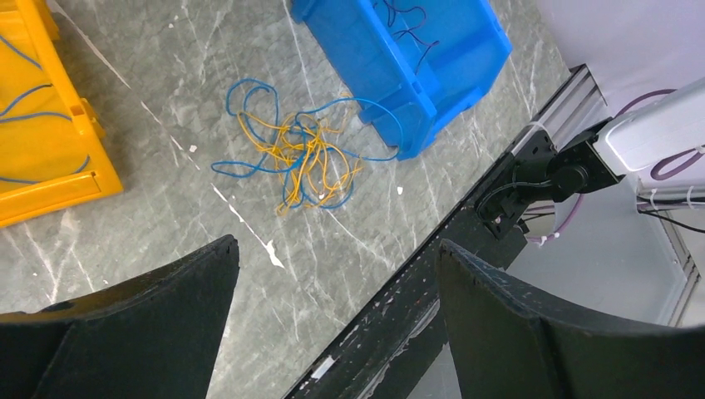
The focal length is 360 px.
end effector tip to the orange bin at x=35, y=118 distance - 309 mm.
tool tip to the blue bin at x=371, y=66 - 271 mm.
